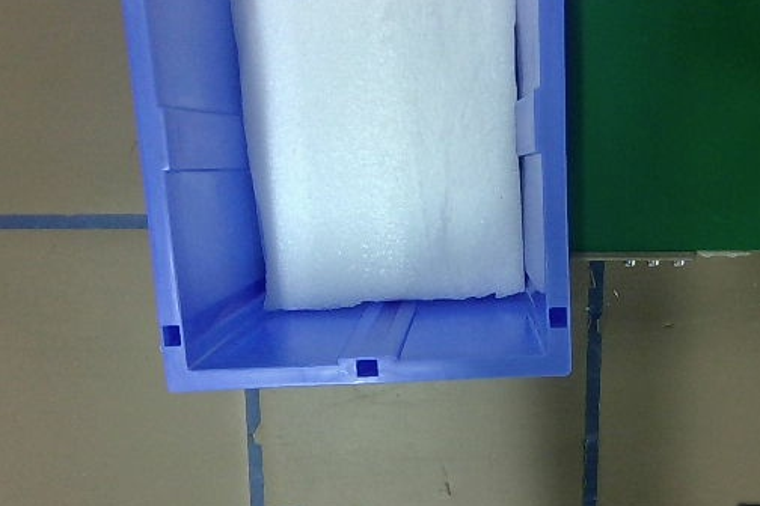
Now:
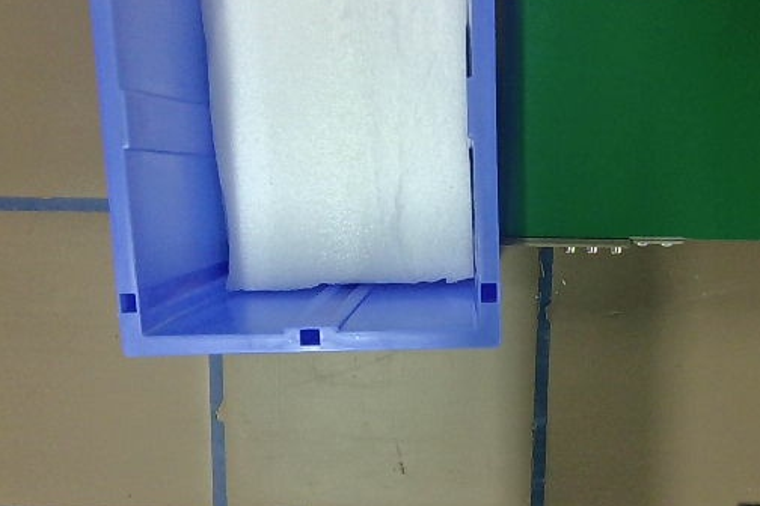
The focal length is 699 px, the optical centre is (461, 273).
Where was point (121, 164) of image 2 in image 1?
[160, 188]
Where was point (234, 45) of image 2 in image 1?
[268, 51]
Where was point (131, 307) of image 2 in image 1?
[175, 340]
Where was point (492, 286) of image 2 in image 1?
[561, 311]
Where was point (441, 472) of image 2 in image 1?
[488, 491]
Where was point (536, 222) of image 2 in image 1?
[595, 235]
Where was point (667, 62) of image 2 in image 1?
[735, 62]
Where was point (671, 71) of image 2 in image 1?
[739, 72]
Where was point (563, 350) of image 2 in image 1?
[615, 363]
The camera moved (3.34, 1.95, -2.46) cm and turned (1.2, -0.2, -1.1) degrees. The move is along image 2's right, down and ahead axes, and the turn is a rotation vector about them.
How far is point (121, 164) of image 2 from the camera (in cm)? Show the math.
Same point in image 1: (160, 188)
Lens distortion: small
Corrected for the turn = (160, 188) rotated by (-1.2, 0.2, 1.1) degrees = (165, 197)
Shift in x = 165 − 121 = 44 px
Pixels from centre = 165 − 461 = -296 px
Depth = (focal length × move right − pixels from centre × move ahead) / shift = (699 × 3.34 − (-296) × (-2.46)) / 44 = (2334.66 − 728.16) / 44 = 1606.5 / 44 = 36.5 cm
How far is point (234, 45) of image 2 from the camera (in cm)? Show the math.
Same point in image 1: (268, 51)
Lens distortion: small
Corrected for the turn = (268, 51) rotated by (-1.2, 0.2, 1.1) degrees = (276, 64)
Shift in x = 276 − 234 = 42 px
Pixels from centre = 276 − 461 = -185 px
Depth = (focal length × move right − pixels from centre × move ahead) / shift = (699 × 3.34 − (-185) × (-2.46)) / 42 = (2334.66 − 455.1) / 42 = 1879.56 / 42 = 44.8 cm
